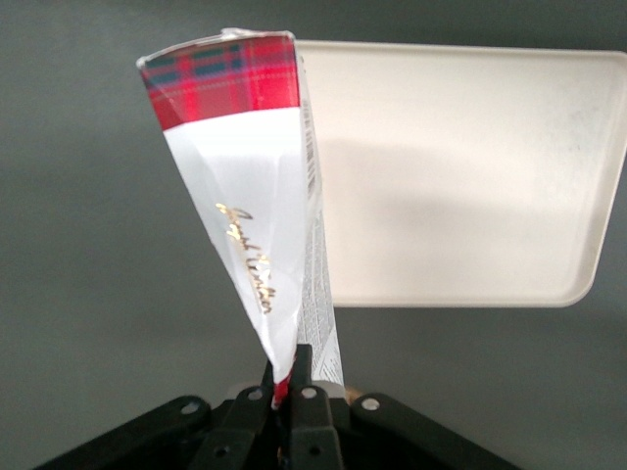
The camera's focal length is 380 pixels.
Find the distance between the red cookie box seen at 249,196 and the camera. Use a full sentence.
The depth of the red cookie box seen at 249,196 is 0.117m.
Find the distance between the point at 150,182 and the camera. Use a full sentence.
The depth of the point at 150,182 is 0.392m.
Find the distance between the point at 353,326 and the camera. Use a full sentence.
The depth of the point at 353,326 is 0.449m.
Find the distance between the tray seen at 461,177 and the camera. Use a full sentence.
The depth of the tray seen at 461,177 is 0.403m.
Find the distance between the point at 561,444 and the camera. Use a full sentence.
The depth of the point at 561,444 is 0.508m.
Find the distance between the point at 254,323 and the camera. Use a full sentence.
The depth of the point at 254,323 is 0.125m.
